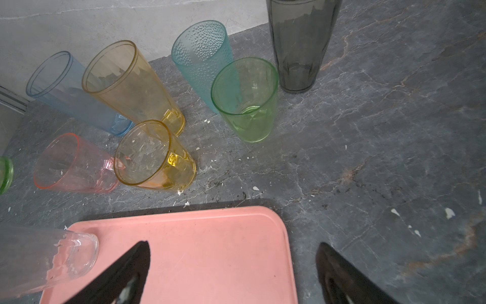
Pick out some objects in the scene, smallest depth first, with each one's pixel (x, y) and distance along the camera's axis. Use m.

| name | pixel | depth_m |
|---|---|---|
| yellow cup | [135, 75] | 0.212 |
| pink tray | [241, 255] | 0.218 |
| yellow cup | [152, 135] | 0.240 |
| blue cup | [56, 83] | 0.246 |
| teal textured cup | [202, 50] | 0.263 |
| pink cup | [62, 159] | 0.285 |

